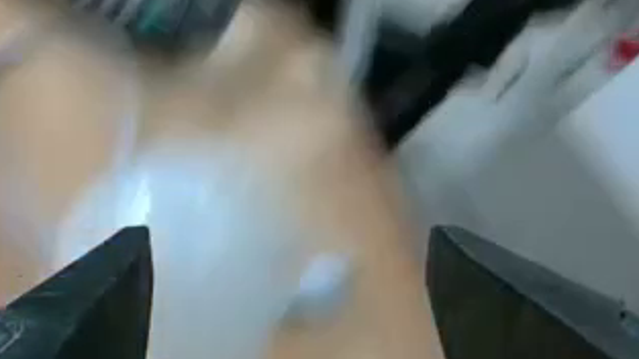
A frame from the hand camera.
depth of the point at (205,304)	14.2 inches
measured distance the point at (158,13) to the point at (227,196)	6.0 inches
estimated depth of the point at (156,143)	16.7 inches
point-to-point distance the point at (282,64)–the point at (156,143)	8.8 inches
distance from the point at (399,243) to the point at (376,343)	4.7 inches
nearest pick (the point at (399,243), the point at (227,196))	The point at (227,196)
